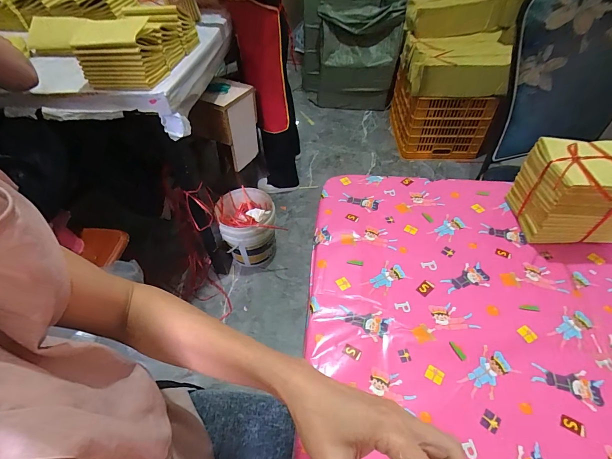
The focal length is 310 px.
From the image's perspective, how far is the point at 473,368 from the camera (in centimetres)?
40.6

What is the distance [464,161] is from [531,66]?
2.913ft

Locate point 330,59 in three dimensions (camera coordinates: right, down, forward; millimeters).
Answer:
(161, -1132, 2092)

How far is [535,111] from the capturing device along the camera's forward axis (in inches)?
39.74

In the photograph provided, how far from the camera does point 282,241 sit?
4.994 feet

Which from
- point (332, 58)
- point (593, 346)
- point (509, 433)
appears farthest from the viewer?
point (332, 58)

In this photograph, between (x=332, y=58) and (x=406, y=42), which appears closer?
(x=406, y=42)

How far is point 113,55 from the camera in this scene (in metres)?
0.732

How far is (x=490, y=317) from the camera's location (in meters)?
0.451

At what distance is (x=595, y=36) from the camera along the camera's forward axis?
0.845 m

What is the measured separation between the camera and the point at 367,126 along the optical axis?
211.2cm

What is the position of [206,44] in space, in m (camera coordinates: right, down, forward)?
(-0.351, -0.650, 1.106)

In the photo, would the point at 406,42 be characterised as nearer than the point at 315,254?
No

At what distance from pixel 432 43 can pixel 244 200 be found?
1.160 metres

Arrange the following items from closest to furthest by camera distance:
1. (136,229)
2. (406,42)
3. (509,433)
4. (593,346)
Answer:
(509,433)
(593,346)
(136,229)
(406,42)

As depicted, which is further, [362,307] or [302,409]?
[362,307]

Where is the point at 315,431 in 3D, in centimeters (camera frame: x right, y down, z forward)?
(0.7, 14.7, 22.9)

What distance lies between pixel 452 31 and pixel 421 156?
0.661 meters

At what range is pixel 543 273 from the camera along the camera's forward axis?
19.56 inches

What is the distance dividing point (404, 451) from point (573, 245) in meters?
0.514

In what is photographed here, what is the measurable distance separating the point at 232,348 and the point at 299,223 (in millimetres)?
1283

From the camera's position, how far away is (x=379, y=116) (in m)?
2.102

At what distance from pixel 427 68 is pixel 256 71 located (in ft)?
2.648
